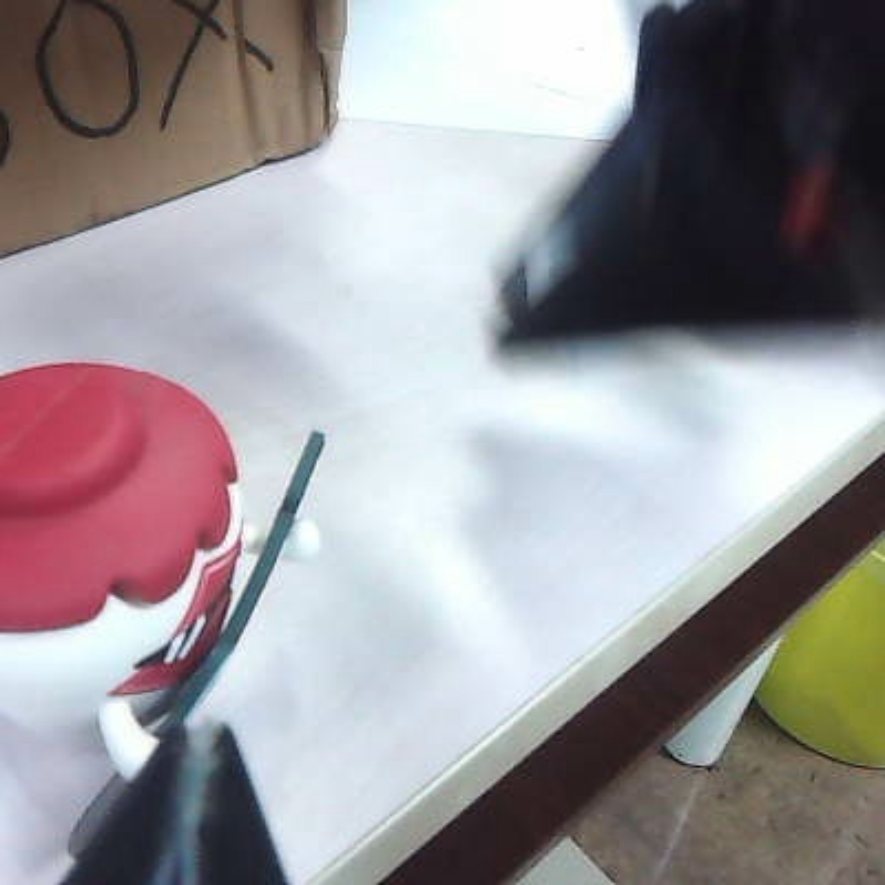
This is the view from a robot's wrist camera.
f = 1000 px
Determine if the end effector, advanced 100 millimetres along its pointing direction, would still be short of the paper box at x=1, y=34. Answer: yes
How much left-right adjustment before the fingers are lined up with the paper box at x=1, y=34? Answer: left by 83 millimetres
